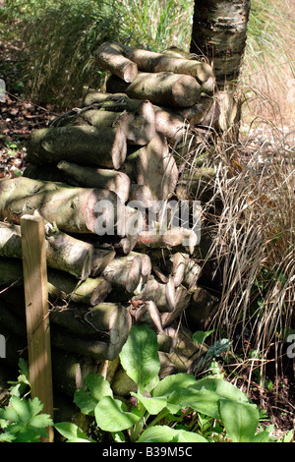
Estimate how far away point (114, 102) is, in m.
2.572
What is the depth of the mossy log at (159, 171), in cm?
266.2
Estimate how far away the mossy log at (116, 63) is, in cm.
294.7
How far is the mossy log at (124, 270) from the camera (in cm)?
218.0
